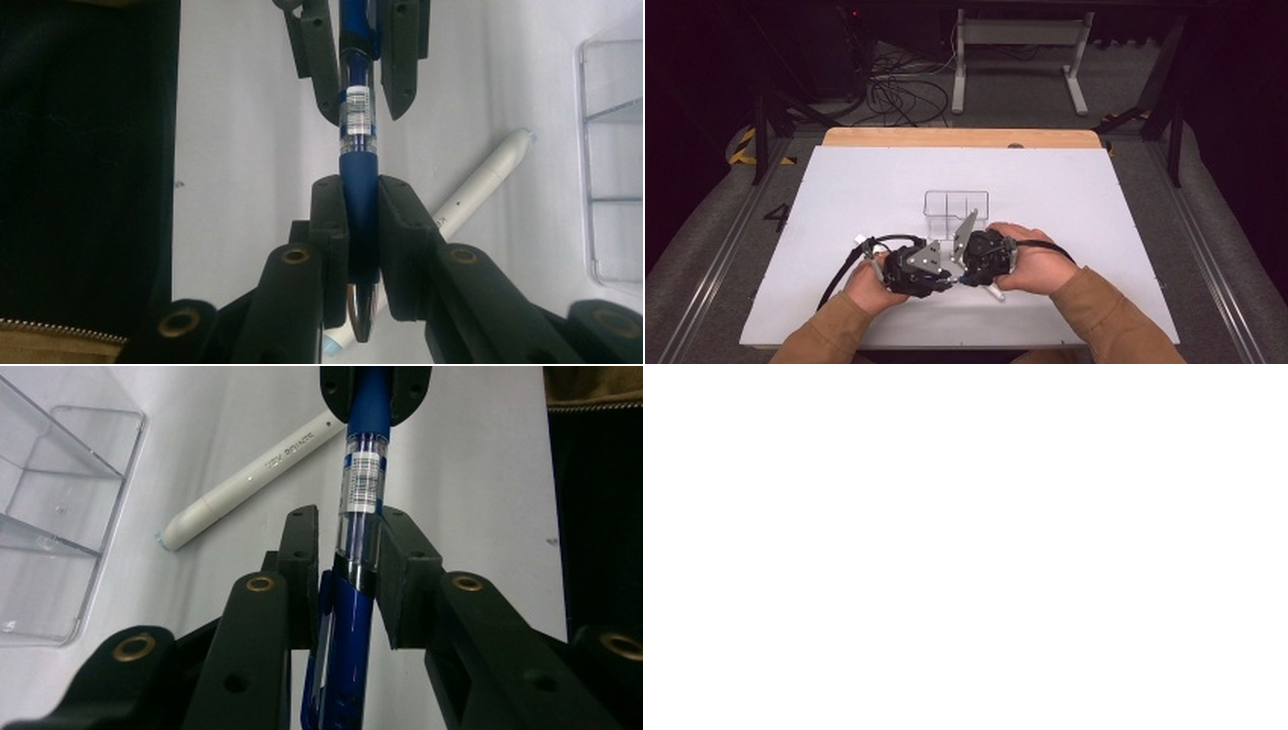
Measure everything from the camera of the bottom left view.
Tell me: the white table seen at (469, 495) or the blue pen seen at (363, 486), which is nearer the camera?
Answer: The blue pen is nearer.
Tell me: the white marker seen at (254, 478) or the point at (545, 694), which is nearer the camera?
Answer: The point at (545, 694) is nearer.
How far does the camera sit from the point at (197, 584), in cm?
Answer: 15.4 cm or so.
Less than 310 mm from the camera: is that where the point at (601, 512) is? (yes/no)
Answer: Yes.
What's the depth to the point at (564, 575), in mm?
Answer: Looks like 149 mm.
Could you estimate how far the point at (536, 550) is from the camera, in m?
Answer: 0.152 m.
